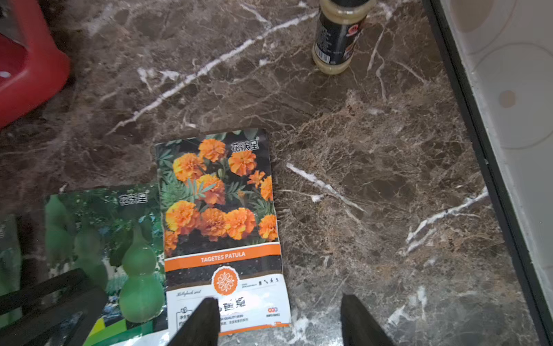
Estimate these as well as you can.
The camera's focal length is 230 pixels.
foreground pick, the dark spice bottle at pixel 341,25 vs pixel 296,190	the dark spice bottle at pixel 341,25
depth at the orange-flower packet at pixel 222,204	22 cm
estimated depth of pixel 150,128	24 cm
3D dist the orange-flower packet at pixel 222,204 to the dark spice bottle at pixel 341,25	17 cm
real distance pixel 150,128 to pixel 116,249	11 cm
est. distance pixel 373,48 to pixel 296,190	16 cm
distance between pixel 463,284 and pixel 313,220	15 cm
